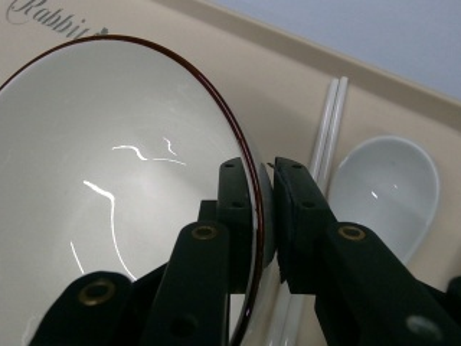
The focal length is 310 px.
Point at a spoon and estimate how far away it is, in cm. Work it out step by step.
Pixel: (382, 196)
Endpoints: (345, 160), (432, 218)
Size in the image = √((432 − 345)² + (218 − 160)²) = 105 px
True size ≈ 4.8 cm
Distance = focal length × true size ÷ size in the image = 310 × 4.8 ÷ 105 = 14.2 cm
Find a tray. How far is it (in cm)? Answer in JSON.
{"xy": [270, 71], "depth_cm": 17.5}
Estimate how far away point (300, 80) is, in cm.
17.0
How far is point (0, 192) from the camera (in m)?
0.160
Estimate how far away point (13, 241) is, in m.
0.165
